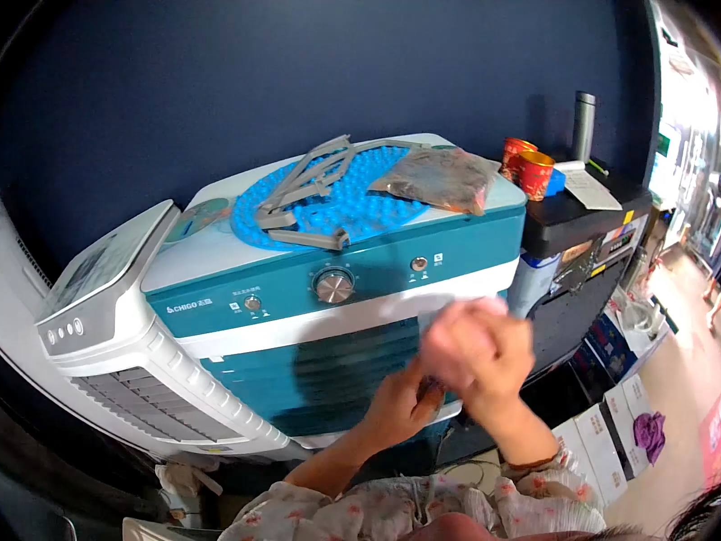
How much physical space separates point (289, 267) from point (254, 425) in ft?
2.146

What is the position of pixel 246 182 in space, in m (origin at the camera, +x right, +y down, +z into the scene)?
(-0.226, -0.178, 0.502)

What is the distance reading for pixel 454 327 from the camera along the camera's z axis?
20.6 centimetres

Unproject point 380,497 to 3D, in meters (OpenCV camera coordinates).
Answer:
(0.025, 0.276, 0.253)

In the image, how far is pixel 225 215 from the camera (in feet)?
1.380

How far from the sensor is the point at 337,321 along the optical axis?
1.271 ft

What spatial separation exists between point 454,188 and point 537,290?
32.9cm

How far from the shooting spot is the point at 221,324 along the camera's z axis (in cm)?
35.8

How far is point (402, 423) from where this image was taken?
0.254m

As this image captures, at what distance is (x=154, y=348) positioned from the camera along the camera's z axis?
0.403 metres

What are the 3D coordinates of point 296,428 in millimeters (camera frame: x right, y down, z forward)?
(-169, 413, 631)

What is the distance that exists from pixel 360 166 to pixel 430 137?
20.2 cm

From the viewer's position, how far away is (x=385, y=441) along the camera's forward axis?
0.846 ft

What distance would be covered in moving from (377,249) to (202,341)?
0.327 metres

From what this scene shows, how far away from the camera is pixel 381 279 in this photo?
13.81 inches

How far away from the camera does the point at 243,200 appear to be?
435 millimetres
